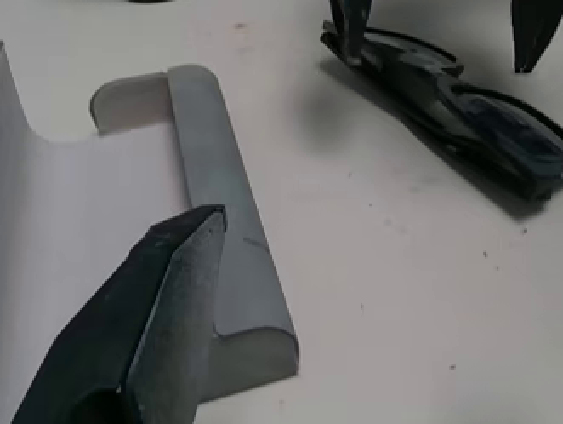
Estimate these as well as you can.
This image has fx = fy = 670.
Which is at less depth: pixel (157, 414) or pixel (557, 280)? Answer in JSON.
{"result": "pixel (157, 414)"}

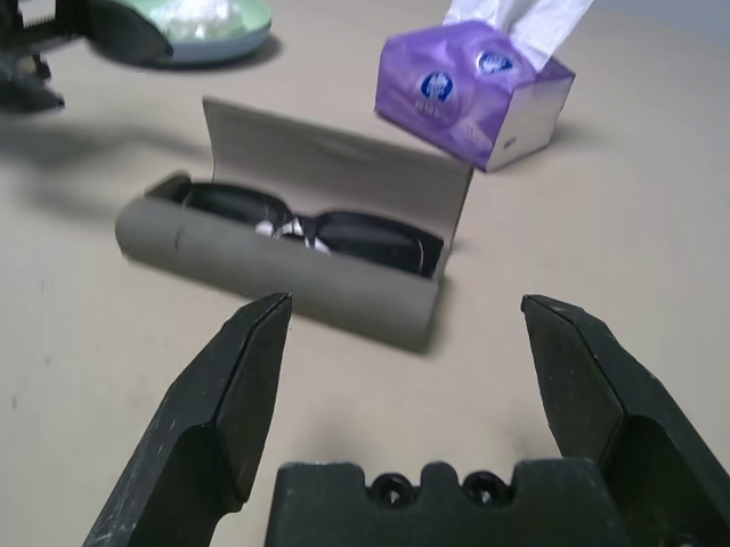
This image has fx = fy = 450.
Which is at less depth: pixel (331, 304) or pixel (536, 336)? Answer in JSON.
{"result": "pixel (536, 336)"}

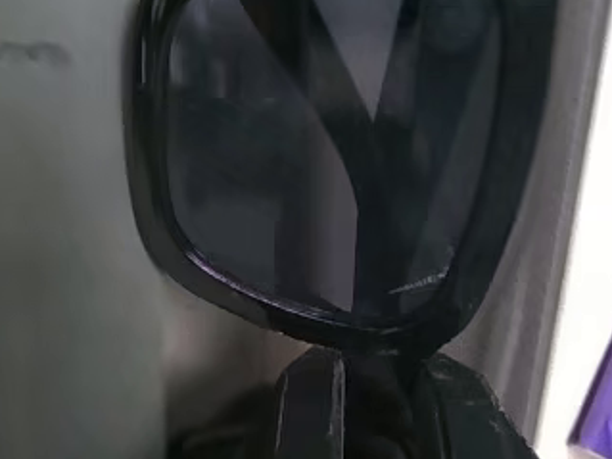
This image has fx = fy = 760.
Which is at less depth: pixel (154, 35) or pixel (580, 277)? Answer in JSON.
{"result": "pixel (154, 35)"}

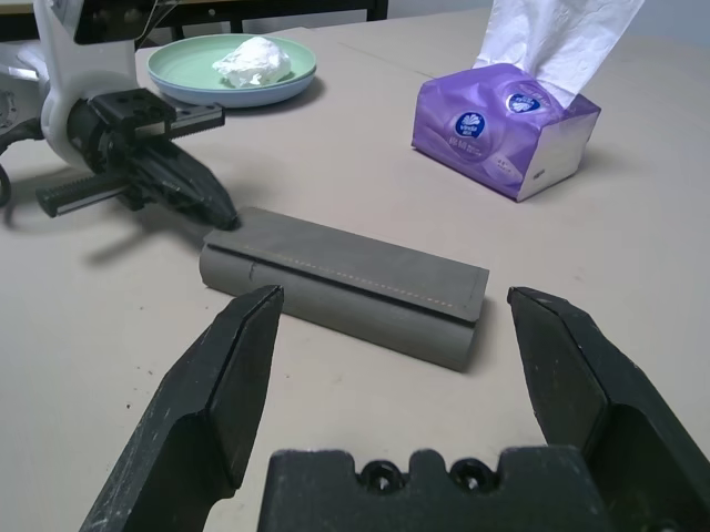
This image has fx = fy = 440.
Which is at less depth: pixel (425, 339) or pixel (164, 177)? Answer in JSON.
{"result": "pixel (425, 339)"}

